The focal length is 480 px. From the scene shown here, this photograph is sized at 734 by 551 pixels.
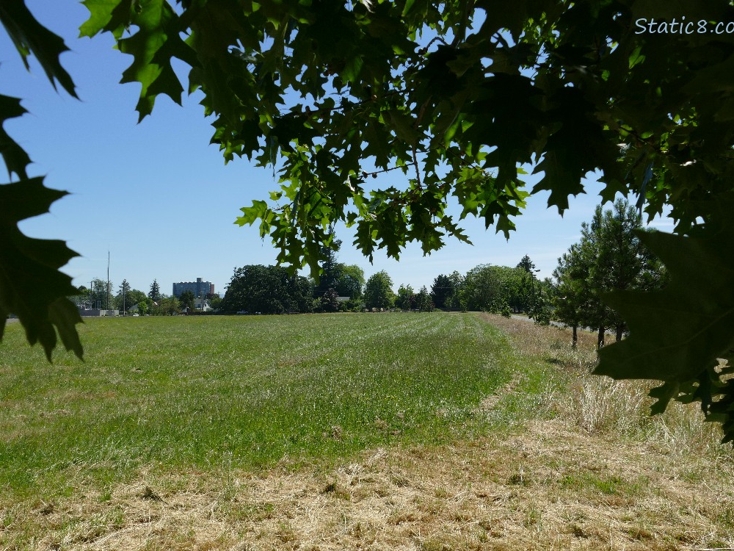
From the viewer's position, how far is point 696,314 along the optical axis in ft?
2.12

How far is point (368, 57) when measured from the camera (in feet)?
6.98

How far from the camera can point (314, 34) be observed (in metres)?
1.83

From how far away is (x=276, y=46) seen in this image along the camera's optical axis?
1728 mm

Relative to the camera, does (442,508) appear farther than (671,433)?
No

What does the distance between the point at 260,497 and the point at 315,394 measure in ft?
20.2

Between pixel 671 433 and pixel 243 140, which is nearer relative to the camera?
pixel 243 140

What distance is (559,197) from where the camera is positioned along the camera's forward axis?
5.23ft

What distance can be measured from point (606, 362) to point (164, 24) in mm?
1213

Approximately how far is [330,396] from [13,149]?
1137cm

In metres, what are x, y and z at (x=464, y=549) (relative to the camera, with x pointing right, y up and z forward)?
(0.93, -2.61, 4.55)

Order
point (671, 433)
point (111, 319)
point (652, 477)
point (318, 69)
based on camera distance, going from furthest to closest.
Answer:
point (111, 319) > point (671, 433) > point (652, 477) > point (318, 69)

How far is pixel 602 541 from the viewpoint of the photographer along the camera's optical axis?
4.67 m

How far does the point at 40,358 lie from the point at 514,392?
18.5 meters

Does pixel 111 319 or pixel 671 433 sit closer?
pixel 671 433

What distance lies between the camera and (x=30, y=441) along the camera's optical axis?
796 cm

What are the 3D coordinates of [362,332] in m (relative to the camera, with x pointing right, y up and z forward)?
(-0.36, -4.25, 35.53)

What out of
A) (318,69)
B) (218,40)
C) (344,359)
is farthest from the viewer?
(344,359)

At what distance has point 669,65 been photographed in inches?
83.1

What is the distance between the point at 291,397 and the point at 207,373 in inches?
242

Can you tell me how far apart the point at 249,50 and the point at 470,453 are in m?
6.92

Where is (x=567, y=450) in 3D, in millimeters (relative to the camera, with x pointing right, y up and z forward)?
(3050, -2662, 7281)

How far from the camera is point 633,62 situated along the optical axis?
2.35 meters
